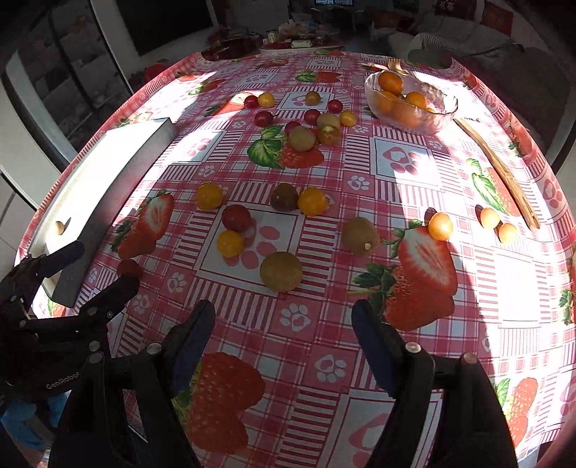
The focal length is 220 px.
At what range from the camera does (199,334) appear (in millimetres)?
88

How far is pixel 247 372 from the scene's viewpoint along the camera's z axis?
0.122m

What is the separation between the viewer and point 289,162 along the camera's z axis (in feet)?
0.670

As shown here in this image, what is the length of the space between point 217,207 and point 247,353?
0.411ft

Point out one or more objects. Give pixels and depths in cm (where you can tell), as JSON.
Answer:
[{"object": "long wooden stick", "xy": [500, 173]}, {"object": "glass bowl", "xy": [446, 108]}, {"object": "brown fruit", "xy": [280, 272], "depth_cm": 13.2}, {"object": "gold fork", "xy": [392, 65]}]

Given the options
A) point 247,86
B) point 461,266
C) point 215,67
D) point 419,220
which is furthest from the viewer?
point 215,67

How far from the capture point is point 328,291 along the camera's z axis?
14.1 centimetres

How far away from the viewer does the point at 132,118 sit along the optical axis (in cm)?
35.4

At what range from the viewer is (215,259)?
0.164 m

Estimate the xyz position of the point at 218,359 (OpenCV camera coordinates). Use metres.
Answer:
(-0.042, 0.075, 0.128)

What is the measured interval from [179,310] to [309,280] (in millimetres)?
98

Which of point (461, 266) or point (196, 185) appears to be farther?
point (196, 185)

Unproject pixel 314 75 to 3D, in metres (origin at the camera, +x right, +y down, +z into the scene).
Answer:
(0.061, -0.321, 0.324)

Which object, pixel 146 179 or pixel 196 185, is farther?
pixel 146 179

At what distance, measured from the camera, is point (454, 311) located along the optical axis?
0.382 feet

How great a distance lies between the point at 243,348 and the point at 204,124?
297 millimetres

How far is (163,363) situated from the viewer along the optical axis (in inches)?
2.44

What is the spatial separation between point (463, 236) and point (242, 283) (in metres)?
0.184
